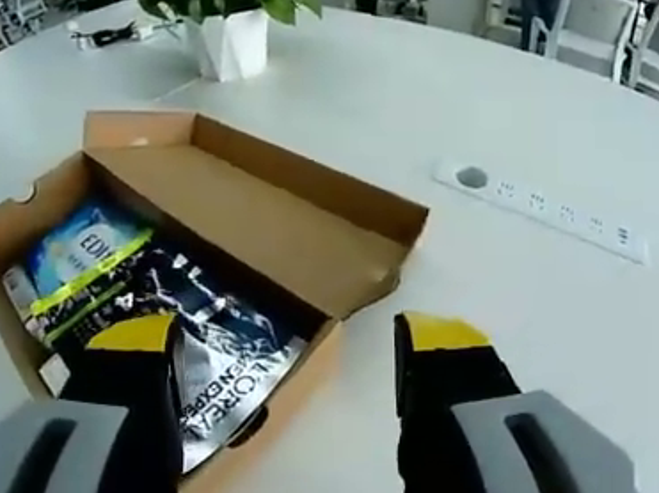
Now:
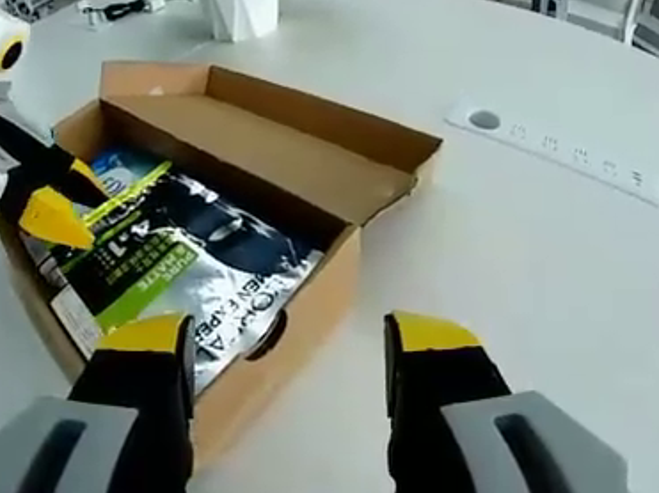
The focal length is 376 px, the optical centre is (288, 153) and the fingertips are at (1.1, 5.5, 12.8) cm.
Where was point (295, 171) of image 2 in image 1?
[280, 242]
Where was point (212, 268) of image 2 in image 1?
[196, 348]
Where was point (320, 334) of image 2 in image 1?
[303, 408]
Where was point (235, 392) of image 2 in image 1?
[219, 472]
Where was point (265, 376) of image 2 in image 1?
[249, 454]
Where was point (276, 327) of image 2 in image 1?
[257, 416]
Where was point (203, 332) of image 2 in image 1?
[188, 413]
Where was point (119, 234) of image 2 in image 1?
[103, 306]
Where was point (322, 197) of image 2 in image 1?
[305, 282]
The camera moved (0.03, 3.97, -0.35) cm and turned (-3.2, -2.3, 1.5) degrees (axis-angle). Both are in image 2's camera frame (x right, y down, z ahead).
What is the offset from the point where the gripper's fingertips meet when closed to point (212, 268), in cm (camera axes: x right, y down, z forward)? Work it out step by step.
Same point in image 1: (196, 348)
Lens distortion: too large to triangulate
Estimated depth ≈ 20.7 cm
Right of the camera ≈ -4.4 cm
Down from the camera ≈ 6.6 cm
Offset = (right, down, depth) - fingertips = (-4.4, 6.6, 20.7) - (1.1, 5.5, 12.8) = (-5.5, 1.1, 7.9) cm
Would closing now pinch that exact spot? no
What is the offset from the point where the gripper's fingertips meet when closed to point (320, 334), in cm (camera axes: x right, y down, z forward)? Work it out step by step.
Same point in image 1: (303, 408)
Lens distortion: too large to triangulate
Estimated depth ≈ 21.3 cm
Right of the camera ≈ 2.0 cm
Down from the camera ≈ 11.2 cm
Offset = (right, down, depth) - fingertips = (2.0, 11.2, 21.3) - (1.1, 5.5, 12.8) = (0.9, 5.7, 8.5) cm
Would closing now pinch that exact spot? no
